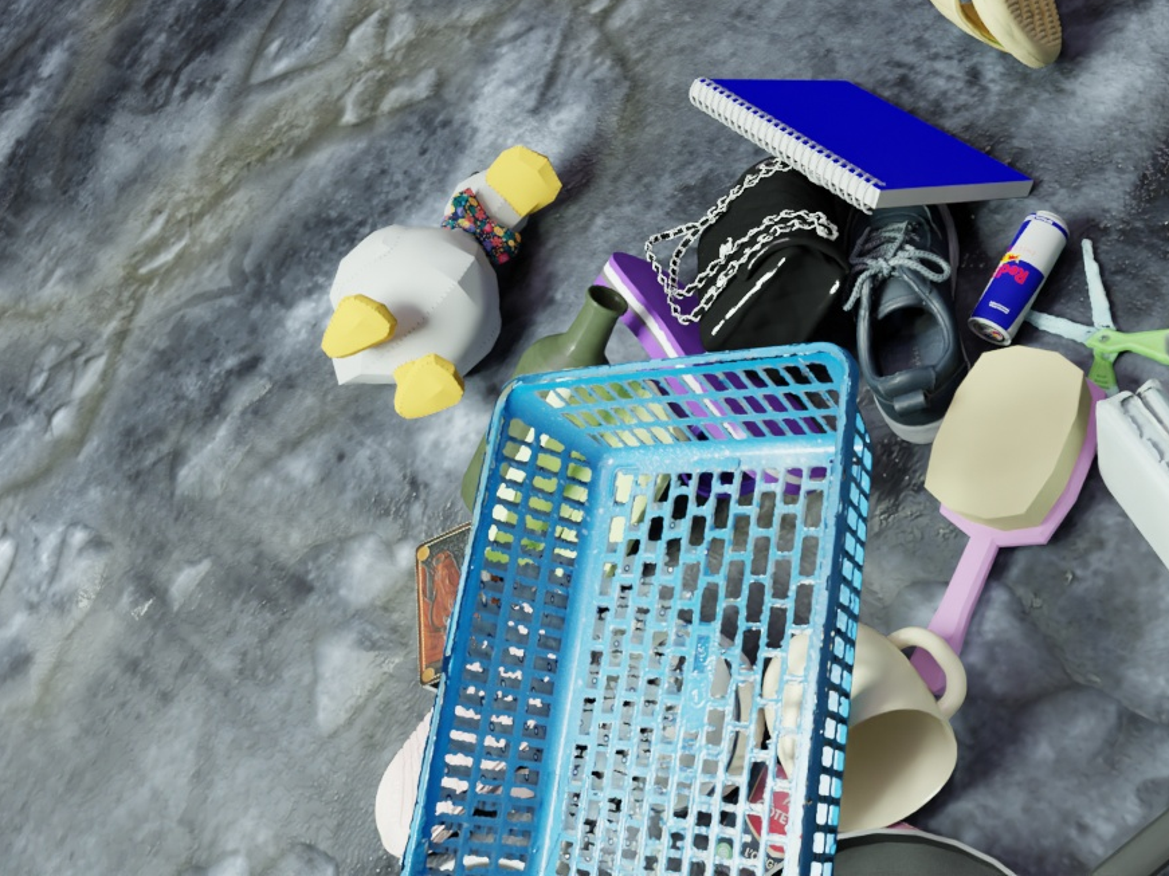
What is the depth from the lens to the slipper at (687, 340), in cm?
89.7
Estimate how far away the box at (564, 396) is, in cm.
86.0
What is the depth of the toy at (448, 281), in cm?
106.3
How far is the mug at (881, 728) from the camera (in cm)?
72.8
